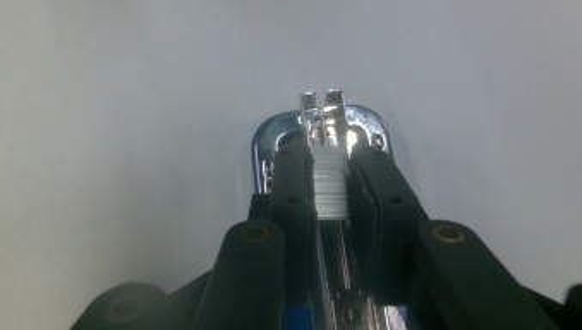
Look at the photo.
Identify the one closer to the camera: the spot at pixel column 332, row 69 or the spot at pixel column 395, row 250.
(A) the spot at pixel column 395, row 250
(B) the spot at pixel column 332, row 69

(A)

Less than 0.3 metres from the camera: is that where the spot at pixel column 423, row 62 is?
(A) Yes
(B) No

(A)

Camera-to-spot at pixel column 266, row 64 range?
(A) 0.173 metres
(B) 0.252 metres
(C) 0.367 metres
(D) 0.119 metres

(A)

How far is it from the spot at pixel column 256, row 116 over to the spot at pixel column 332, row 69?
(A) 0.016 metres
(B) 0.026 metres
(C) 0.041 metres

(C)

